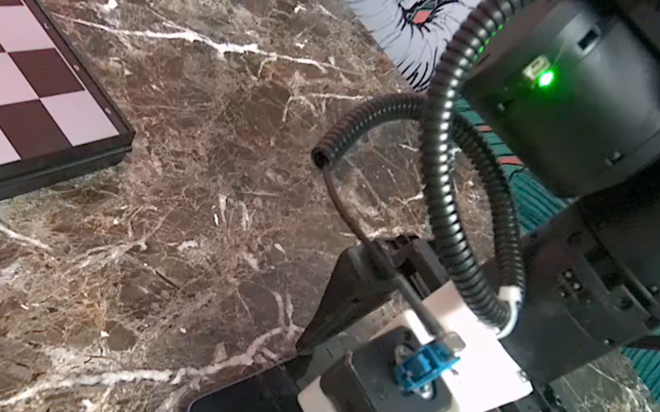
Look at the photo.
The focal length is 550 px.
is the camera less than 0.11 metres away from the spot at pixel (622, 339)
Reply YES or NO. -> NO
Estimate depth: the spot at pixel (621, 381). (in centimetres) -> approximately 59.6 centimetres
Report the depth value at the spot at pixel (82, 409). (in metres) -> approximately 0.226 metres
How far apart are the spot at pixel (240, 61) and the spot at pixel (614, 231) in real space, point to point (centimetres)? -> approximately 35.0 centimetres
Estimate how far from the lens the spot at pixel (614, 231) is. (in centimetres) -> approximately 23.1 centimetres
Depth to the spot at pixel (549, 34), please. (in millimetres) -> approximately 197 millimetres
